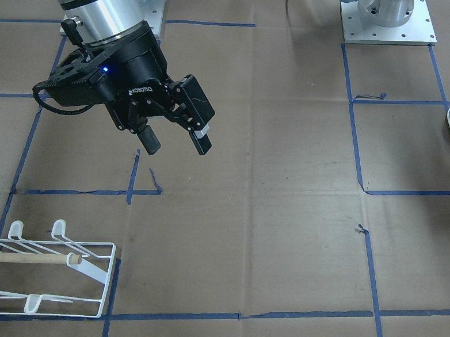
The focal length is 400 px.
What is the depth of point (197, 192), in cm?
84.6
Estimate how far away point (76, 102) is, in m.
0.418
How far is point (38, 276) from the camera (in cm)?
75.0
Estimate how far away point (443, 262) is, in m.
0.800
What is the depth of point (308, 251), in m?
0.798
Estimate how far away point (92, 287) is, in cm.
74.5
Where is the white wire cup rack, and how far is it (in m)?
(14, 278), 0.743 m
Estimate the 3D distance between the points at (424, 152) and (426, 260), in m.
0.248
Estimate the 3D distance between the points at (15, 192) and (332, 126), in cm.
69.7
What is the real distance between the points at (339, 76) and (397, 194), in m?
0.335
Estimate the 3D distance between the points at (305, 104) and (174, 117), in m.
0.525
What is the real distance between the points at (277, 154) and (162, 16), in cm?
51.5
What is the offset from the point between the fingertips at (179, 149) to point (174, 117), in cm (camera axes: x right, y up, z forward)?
1.0, 4.1, -6.2
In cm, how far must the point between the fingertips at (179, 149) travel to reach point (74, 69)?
18.1
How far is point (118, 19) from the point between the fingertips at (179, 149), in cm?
19.2
